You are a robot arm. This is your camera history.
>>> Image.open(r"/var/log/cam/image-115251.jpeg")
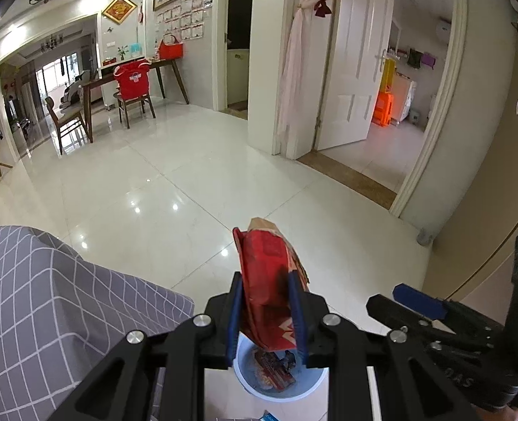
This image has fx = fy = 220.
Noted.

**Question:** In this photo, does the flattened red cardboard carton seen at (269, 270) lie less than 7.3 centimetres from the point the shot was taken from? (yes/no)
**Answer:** no

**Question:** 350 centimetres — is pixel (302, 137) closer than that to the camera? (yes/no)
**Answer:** yes

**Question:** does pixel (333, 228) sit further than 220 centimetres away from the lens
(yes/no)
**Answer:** no

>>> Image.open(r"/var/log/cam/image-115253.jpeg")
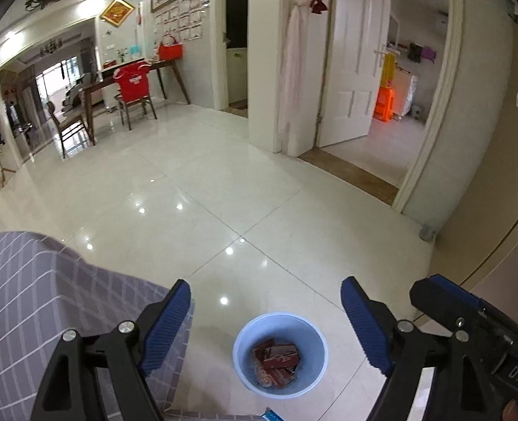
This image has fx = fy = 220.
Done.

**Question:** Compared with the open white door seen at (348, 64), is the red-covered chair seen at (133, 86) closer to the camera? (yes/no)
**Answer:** no

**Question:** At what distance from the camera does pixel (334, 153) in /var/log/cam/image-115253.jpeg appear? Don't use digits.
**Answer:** one hundred sixty-eight centimetres

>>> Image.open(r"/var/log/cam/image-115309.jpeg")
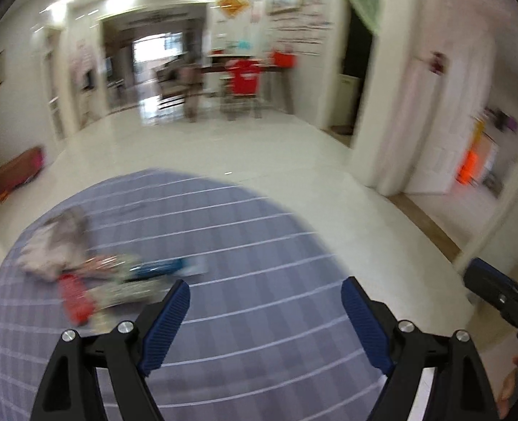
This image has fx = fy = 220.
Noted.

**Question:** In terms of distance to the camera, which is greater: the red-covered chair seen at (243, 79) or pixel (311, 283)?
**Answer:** the red-covered chair seen at (243, 79)

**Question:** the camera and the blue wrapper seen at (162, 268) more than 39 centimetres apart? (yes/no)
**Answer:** no

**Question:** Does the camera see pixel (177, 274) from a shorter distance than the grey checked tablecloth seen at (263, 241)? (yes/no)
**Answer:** yes

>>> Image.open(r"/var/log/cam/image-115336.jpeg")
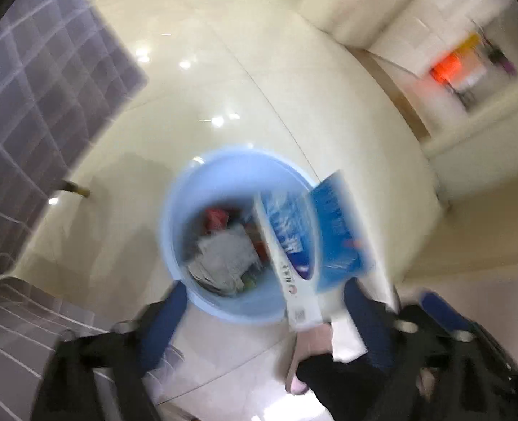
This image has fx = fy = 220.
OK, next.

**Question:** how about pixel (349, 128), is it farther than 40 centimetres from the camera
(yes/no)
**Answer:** yes

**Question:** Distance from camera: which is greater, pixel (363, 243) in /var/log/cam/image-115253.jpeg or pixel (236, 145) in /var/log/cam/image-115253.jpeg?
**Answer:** pixel (236, 145) in /var/log/cam/image-115253.jpeg

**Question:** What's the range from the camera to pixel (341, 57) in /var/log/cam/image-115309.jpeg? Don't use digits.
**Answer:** two hundred centimetres

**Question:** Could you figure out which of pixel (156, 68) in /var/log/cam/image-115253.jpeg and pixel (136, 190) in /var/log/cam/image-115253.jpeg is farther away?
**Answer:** pixel (156, 68) in /var/log/cam/image-115253.jpeg

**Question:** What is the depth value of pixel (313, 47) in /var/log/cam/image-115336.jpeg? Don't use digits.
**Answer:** ninety-one centimetres

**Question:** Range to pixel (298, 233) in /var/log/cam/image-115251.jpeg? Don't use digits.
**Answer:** one hundred seven centimetres

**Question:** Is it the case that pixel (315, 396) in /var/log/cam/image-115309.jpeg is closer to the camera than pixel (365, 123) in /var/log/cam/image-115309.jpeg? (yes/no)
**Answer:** yes

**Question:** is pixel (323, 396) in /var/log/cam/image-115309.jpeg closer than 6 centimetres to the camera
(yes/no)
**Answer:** no

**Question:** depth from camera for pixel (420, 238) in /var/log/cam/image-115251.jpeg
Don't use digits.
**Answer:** one hundred two centimetres

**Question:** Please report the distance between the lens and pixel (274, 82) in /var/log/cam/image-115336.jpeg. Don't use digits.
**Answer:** seventy-three centimetres

